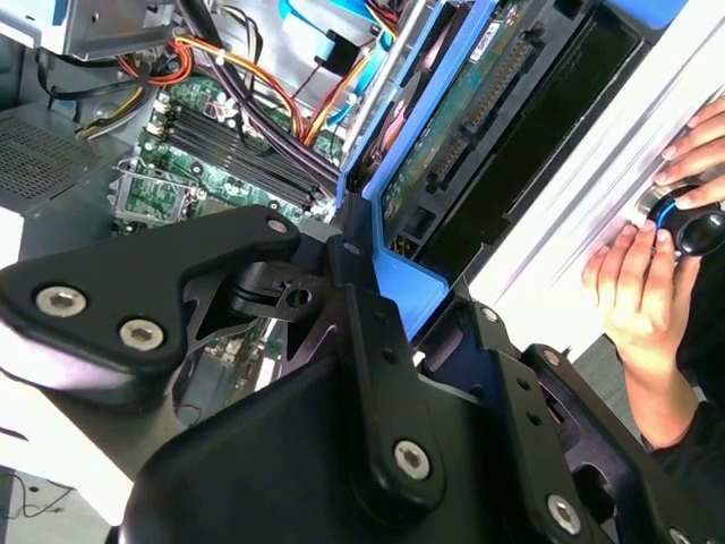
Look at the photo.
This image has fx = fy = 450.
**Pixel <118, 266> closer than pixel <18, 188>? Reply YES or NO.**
YES.

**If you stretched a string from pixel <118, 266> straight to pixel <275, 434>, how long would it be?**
Approximately 1.5 inches.

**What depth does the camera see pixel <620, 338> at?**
Approximately 18.1 inches.

